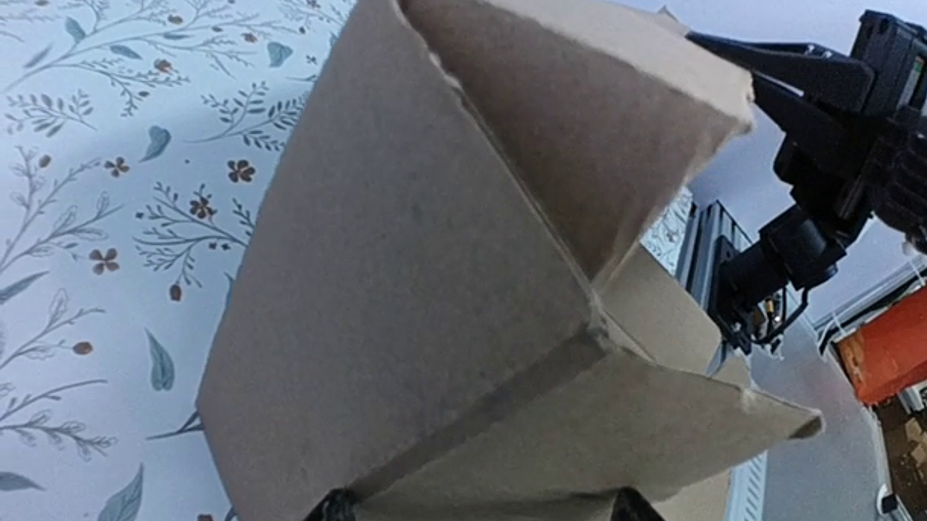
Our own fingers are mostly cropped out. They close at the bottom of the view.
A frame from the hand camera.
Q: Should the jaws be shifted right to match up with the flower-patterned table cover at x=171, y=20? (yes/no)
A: No.
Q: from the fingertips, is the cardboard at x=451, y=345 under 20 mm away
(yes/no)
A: No.
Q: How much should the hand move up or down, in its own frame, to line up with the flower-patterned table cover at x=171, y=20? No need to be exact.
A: Up by 108 mm.
